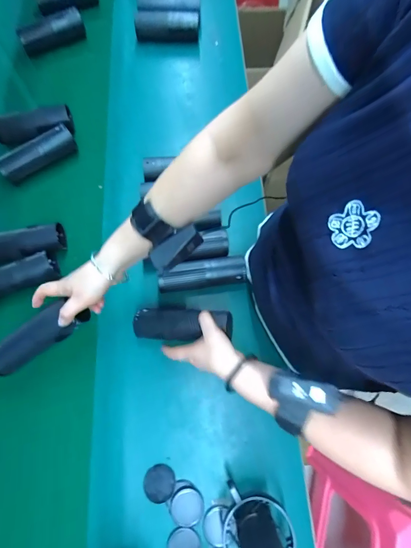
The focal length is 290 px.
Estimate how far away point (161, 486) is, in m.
0.463
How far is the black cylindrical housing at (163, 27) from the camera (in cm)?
76.4
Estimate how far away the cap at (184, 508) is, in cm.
45.7
